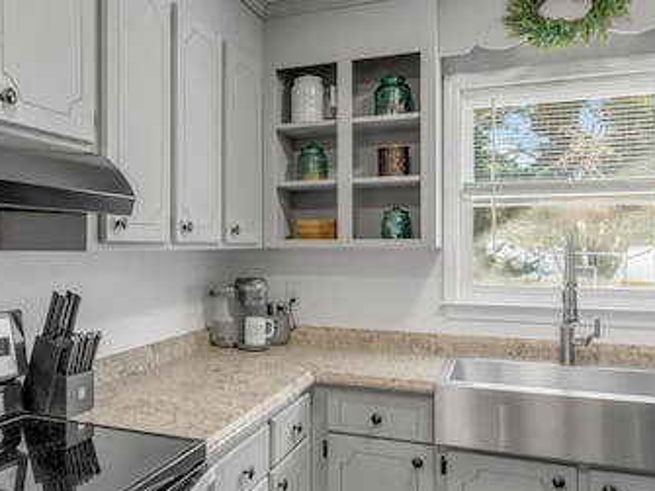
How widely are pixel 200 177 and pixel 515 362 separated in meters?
1.44

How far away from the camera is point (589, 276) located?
8.84 feet

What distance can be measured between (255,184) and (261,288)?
1.48ft

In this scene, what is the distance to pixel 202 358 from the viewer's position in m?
2.39

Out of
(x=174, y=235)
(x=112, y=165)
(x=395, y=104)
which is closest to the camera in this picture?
(x=112, y=165)

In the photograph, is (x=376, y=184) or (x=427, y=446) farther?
(x=376, y=184)

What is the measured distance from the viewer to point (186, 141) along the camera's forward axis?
198 cm

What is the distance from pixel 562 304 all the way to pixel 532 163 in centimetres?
60

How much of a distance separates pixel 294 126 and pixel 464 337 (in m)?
1.16

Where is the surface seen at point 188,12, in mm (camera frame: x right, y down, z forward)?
(-472, -785, 2039)

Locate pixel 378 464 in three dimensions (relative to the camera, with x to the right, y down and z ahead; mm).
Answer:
(169, 775, 2238)

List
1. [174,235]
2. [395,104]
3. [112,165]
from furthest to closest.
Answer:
[395,104] → [174,235] → [112,165]

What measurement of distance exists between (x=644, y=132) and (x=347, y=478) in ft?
5.84

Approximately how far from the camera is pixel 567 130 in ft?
8.91

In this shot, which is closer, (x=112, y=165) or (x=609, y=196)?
(x=112, y=165)

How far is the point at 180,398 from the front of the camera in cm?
177

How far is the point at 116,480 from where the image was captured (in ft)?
3.67

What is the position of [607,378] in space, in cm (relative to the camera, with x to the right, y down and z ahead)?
(102, 49, 248)

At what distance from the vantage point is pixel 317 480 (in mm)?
2278

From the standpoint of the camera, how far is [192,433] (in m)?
1.44

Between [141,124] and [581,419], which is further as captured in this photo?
[581,419]

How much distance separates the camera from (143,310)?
2.18 metres

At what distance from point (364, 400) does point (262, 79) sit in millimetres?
1448
